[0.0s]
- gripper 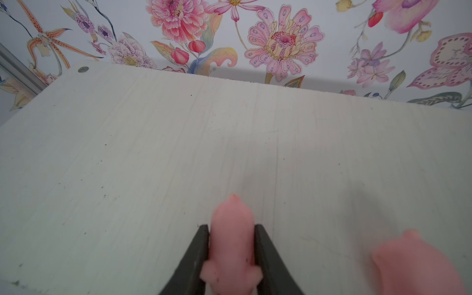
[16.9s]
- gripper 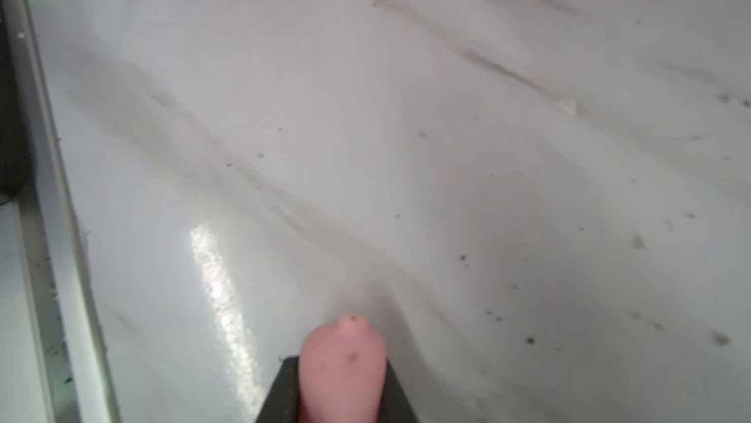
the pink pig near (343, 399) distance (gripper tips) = 19 millimeters
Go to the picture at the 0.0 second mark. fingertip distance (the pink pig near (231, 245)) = 16 millimeters
